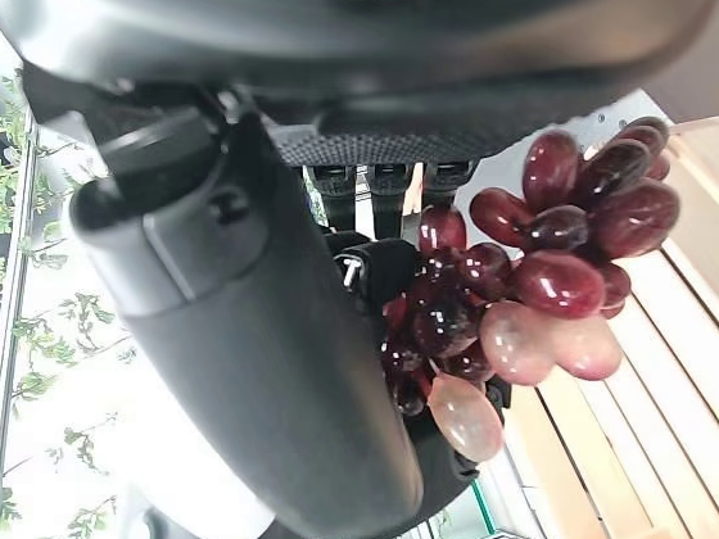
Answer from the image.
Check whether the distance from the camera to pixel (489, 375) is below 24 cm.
yes
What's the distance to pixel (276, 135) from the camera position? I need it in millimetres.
That's 67 mm.
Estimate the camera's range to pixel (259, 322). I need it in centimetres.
6.0 cm from the camera.
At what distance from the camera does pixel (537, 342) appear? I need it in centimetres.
That's 12.2 cm.
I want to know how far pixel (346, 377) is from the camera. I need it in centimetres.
Estimated at 7.2 cm.
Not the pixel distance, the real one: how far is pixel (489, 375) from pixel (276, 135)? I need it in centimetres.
It's about 11.5 cm.
